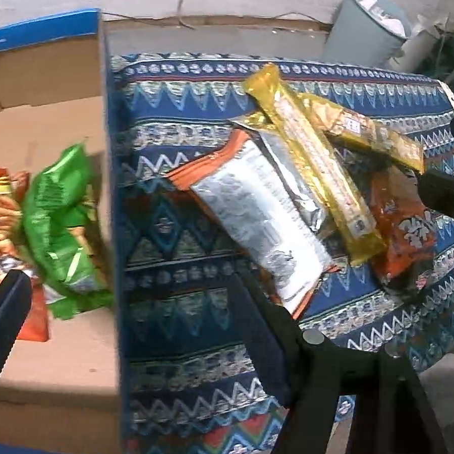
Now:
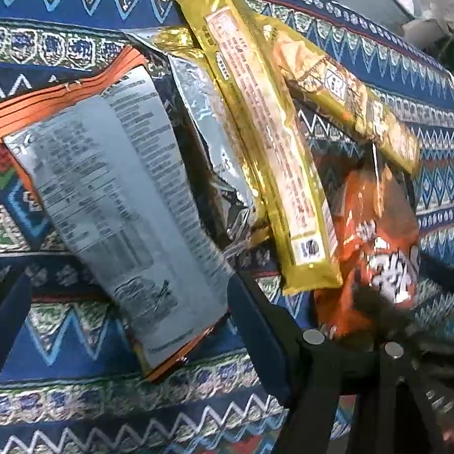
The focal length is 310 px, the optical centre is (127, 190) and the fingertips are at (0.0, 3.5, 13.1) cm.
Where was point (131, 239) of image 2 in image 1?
[270, 231]
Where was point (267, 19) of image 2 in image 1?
[304, 95]
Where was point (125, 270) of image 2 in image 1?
[270, 247]
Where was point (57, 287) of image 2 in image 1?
[223, 277]
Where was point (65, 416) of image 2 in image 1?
[235, 372]
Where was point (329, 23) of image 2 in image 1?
[341, 82]
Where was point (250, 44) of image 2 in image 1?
[301, 116]
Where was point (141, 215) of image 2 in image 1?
[272, 216]
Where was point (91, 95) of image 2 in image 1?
[229, 159]
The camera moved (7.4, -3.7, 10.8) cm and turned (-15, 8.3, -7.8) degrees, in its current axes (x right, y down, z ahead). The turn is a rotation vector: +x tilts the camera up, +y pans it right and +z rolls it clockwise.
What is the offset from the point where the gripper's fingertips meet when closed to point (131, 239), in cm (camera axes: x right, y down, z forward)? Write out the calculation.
Same point in image 1: (270, 231)
Lens distortion: too large to triangulate
Estimated depth ≈ 12.9 cm
Right of the camera = (x - centre x) · depth / focal length = (131 - 127) · 12.9 / 310 = 0.2 cm
Down from the camera = (y - centre y) · depth / focal length = (239 - 190) · 12.9 / 310 = 2.0 cm
From the fingertips = (right, down, depth) - fingertips = (0.2, 2.0, 12.9) - (0.0, 3.5, 13.1) = (0.2, -1.5, -0.2) cm
Between the fingers? maybe
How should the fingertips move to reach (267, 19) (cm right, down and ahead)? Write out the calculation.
Same point in image 1: (304, 95)
Lens distortion: too large to triangulate
Estimated depth ≈ 17.0 cm
Right of the camera ≈ 9.4 cm
Down from the camera ≈ -11.5 cm
From the fingertips = (right, down, depth) - fingertips = (9.4, -11.5, 17.0) - (0.0, 3.5, 13.1) = (9.4, -15.0, 3.9) cm
Between the fingers? no
